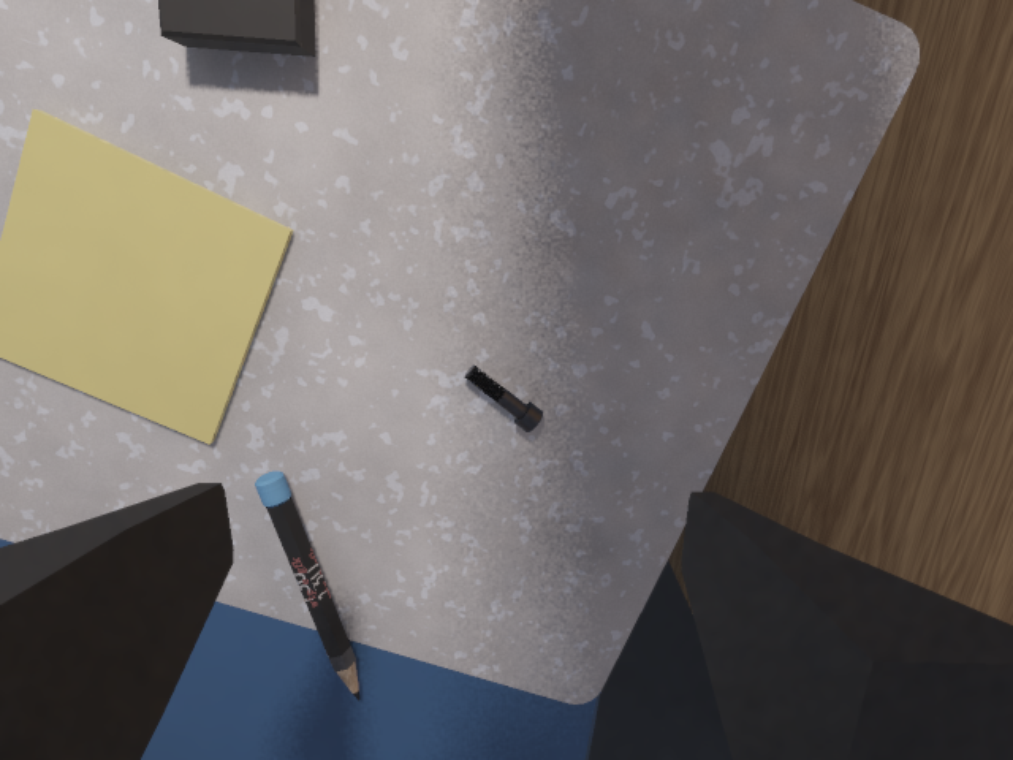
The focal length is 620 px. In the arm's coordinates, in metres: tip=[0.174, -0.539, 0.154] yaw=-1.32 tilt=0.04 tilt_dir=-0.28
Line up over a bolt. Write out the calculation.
Bolt: pixel (505, 399)
Going straight down, the gripper lands at: (474, 388)
Error right in the picture ≈ 0.011 m
Error up in the picture ≈ -0.002 m
Picture right, in the arm's axes = (cos(yaw), sin(yaw)) = (cos(-1.32), sin(-1.32)) = (0.248, -0.969)
Picture up, in the arm's axes = (-sin(yaw), cos(yaw)) = (0.969, 0.248)
Move = error right × picture right + error up × picture up = 0.011 × (0.248, -0.969) + (-0.002) × (0.969, 0.248) = (0.001, -0.011) m
Goal = tip + move = (0.174, -0.539) + (0.001, -0.011) = (0.175, -0.550) m
Distance to move = √(0.001² + (-0.011)²) = 0.011 m
Lined up already (within 0.02 m)? 0.011 < 0.02, so yes
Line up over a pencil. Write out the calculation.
Pencil: pixel (307, 575)
Going straight down, the gripper lands at: (474, 388)
Error right in the picture ≈ -0.060 m
Error up in the picture ≈ -0.069 m
Picture right, in the arm's axes = (cos(yaw), sin(yaw)) = (cos(-1.32), sin(-1.32)) = (0.248, -0.969)
Picture up, in the arm's axes = (-sin(yaw), cos(yaw)) = (0.969, 0.248)
Move = error right × picture right + error up × picture up = -0.060 × (0.248, -0.969) + (-0.069) × (0.969, 0.248) = (-0.082, 0.041) m
Goal = tip + move = (0.174, -0.539) + (-0.082, 0.041) = (0.092, -0.498) m
Distance to move = √((-0.082)² + 0.041²) = 0.092 m
Lined up already (within 0.02 m)? 0.092 ≥ 0.02, so no
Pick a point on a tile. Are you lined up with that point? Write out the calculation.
Tile: pixel (130, 279)
Going straight down, the gripper lands at: (474, 388)
Error right in the picture ≈ -0.110 m
Error up in the picture ≈ 0.037 m
Picture right, in the arm's axes = (cos(yaw), sin(yaw)) = (cos(-1.32), sin(-1.32)) = (0.248, -0.969)
Picture up, in the arm's axes = (-sin(yaw), cos(yaw)) = (0.969, 0.248)
Move = error right × picture right + error up × picture up = -0.110 × (0.248, -0.969) + 0.037 × (0.969, 0.248) = (0.009, 0.116) m
Goal = tip + move = (0.174, -0.539) + (0.009, 0.116) = (0.183, -0.423) m
Distance to move = √(0.009² + 0.116²) = 0.116 m
Lined up (within 0.02 m)? 0.116 ≥ 0.02, so no
